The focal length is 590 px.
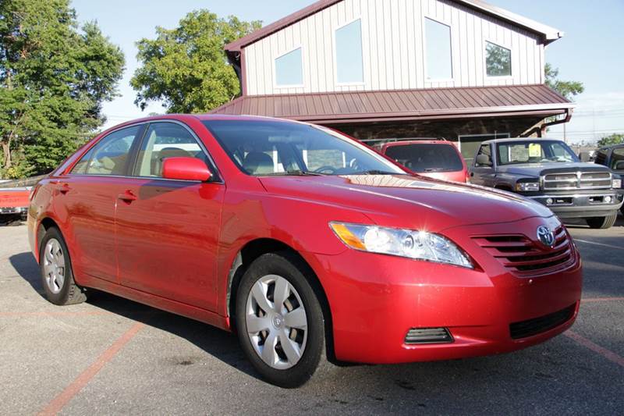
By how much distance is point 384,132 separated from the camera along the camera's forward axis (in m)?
19.1

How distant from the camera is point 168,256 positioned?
3.93m

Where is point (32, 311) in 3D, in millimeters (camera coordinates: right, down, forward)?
(-2519, 928, 5336)

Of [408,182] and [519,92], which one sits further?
[519,92]

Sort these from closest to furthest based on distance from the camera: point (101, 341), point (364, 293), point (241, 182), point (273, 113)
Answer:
point (364, 293)
point (241, 182)
point (101, 341)
point (273, 113)

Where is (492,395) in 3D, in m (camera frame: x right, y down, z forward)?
(0.96, 0.99, 3.14)

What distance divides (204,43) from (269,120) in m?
43.6

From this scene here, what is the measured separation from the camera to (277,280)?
10.8ft

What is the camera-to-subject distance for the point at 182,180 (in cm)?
401

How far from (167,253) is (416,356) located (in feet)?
6.06

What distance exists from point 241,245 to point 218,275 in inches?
11.4

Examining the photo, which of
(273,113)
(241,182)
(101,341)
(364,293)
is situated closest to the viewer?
(364,293)

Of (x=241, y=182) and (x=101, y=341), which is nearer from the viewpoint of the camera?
(x=241, y=182)

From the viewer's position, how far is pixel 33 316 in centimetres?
514

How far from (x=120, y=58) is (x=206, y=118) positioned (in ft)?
141

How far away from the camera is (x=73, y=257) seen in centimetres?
500

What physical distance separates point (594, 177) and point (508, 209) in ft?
26.8

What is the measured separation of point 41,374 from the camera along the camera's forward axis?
3.68 meters

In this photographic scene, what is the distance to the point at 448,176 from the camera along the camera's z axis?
1059cm

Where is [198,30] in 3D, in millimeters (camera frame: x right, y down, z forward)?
(-9186, -14394, 47938)

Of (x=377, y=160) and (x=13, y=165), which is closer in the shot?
(x=377, y=160)

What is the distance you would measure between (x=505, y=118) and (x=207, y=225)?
17.2 meters

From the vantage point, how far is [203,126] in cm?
416
